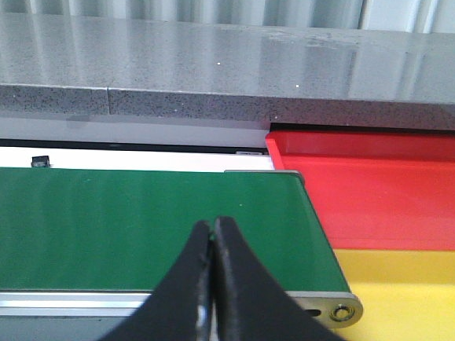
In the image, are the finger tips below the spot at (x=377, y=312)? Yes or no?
No.
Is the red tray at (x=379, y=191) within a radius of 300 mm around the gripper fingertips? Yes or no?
No.
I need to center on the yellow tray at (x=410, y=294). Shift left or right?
Right.
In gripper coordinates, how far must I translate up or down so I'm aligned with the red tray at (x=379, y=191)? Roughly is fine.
16 cm down.
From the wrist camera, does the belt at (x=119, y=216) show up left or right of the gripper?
Left.
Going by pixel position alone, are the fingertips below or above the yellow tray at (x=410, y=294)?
Above.
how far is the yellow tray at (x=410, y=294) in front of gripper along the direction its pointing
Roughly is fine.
Around 17 cm.
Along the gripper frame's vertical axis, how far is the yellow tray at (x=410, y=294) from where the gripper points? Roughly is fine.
17 cm down.
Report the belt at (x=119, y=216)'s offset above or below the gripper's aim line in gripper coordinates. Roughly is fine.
9 cm down.
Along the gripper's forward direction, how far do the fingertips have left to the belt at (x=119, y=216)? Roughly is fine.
Around 17 cm.
